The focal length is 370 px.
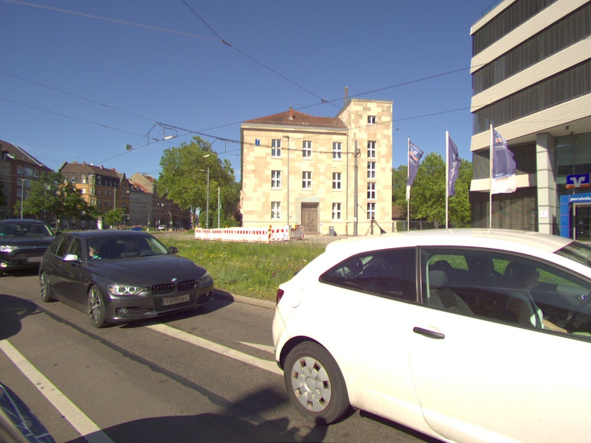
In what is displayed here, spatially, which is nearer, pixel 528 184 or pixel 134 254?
pixel 134 254

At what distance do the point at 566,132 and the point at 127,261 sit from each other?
32.7 m

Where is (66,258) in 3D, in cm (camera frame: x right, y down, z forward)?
(-370, 58, 606)

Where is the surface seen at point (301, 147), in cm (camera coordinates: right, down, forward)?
(70, -835, 4277)

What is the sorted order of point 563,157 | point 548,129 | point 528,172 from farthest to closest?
point 528,172, point 563,157, point 548,129

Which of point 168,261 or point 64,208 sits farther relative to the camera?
point 64,208

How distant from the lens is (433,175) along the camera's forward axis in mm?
68207

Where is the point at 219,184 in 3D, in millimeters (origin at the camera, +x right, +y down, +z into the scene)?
(-14229, -6764, 69228)

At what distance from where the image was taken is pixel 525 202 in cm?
3203

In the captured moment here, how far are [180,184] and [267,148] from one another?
83.3 ft

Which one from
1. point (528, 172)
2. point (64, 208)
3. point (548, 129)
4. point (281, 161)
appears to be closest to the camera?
point (548, 129)

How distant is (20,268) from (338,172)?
3553 cm

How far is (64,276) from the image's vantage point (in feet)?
20.9

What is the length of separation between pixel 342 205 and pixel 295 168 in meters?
7.01

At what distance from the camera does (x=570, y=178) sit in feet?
92.2

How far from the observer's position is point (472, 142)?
34.4 meters

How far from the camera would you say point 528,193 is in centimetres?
3125

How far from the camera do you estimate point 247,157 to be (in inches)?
1645

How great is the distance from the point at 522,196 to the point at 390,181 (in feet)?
46.5

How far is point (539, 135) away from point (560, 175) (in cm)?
370

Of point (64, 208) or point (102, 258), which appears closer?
point (102, 258)

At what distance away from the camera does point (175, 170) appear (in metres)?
65.9

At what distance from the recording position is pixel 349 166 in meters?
42.7
